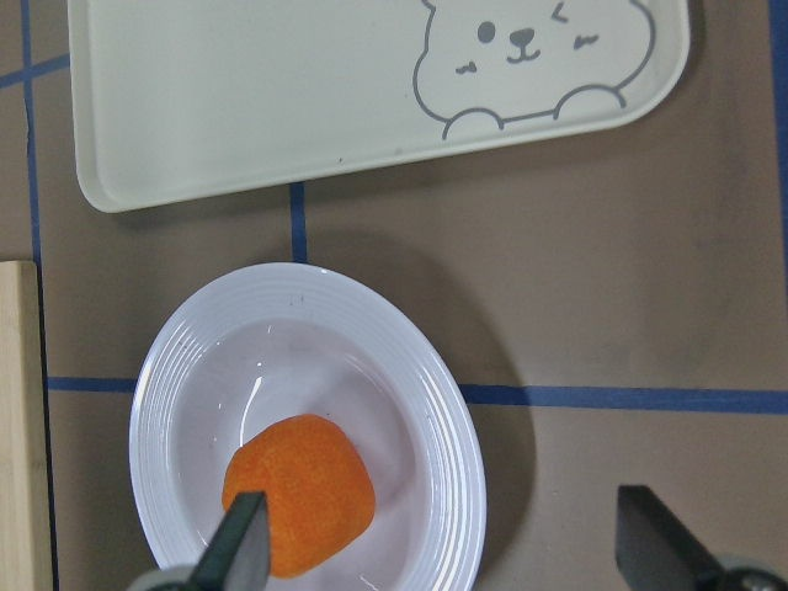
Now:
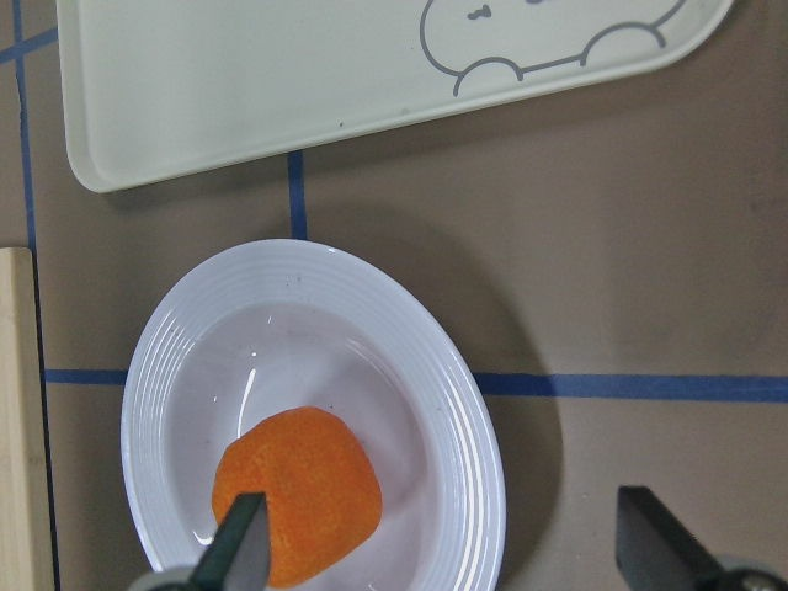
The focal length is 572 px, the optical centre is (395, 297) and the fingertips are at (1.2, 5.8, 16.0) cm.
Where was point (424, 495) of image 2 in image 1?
[413, 493]
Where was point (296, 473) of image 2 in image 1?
[301, 474]
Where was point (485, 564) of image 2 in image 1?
[468, 555]
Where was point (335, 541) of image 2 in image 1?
[335, 534]
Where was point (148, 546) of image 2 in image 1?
[155, 544]
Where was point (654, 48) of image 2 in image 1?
[616, 108]
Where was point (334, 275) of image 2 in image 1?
[333, 295]
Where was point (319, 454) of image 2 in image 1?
[321, 457]
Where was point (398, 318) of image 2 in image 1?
[392, 335]
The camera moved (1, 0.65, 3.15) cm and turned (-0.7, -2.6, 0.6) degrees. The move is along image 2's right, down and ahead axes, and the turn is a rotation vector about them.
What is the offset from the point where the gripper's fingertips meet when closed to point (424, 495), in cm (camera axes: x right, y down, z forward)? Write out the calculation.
In image 1: (413, 493)
Lens distortion: small
Without the rotation = (413, 493) rotated by (0.7, 2.6, -0.6) degrees = (441, 485)
Shift in x = 441 − 424 = 17 px
Pixels from centre = 441 − 395 = 46 px
Depth = (focal length × move right − pixels from centre × move ahead) ÷ shift = (572 × 1 − 46 × 3.15) ÷ 17 = (572 − 144.9) ÷ 17 = 427.1 ÷ 17 = 25.1 cm
Right of the camera = (x − centre x) × depth ÷ focal length = (424 − 395) × 25.1 ÷ 572 = 1.3 cm
Down from the camera = (y − centre y) × depth ÷ focal length = (495 − 297) × 25.1 ÷ 572 = 8.7 cm
Offset = (right, down, depth) − fingertips = (1.3, 8.7, 25.1) − (1.2, 5.8, 16.0) = (0.1, 2.9, 9.1) cm
Between the fingers? no
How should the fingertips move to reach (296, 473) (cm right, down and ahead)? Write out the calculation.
In image 1: (301, 474)
Lens distortion: small
Without the rotation = (301, 474) rotated by (0.7, 2.6, -0.6) degrees = (330, 466)
Shift in x = 330 − 296 = 34 px
Pixels from centre = 330 − 395 = -65 px
Depth = (focal length × move right − pixels from centre × move ahead) ÷ shift = (572 × 1 − (-65) × 3.15) ÷ 34 = (572 − (-204.75)) ÷ 34 = 776.75 ÷ 34 = 22.8 cm
Right of the camera = (x − centre x) × depth ÷ focal length = (296 − 395) × 22.8 ÷ 572 = -3.9 cm
Down from the camera = (y − centre y) × depth ÷ focal length = (473 − 297) × 22.8 ÷ 572 = 7.0 cm
Offset = (right, down, depth) − fingertips = (-3.9, 7.0, 22.8) − (1.2, 5.8, 16.0) = (-5.1, 1.2, 6.8) cm
Between the fingers? no
